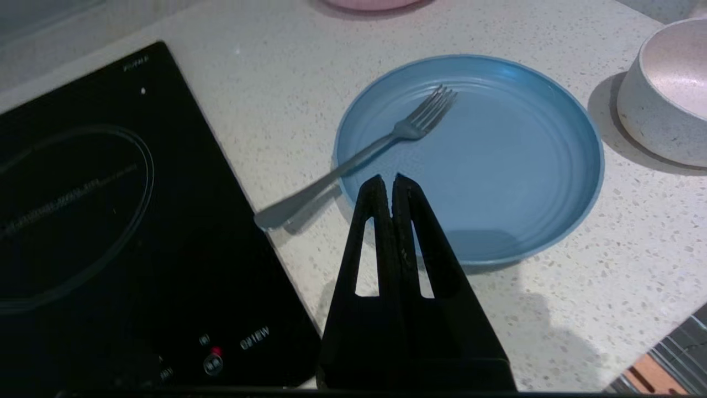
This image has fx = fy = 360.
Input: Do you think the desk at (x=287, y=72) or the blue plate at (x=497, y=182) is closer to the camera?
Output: The blue plate.
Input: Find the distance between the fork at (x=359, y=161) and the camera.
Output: Around 28.8 cm.
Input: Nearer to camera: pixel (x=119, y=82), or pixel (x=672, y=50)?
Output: Pixel (x=672, y=50).
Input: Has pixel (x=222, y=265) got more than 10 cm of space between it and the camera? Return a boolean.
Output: True
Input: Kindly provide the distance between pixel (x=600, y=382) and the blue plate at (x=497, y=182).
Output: Around 14.3 cm.
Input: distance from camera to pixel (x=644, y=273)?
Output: Around 23.8 cm.
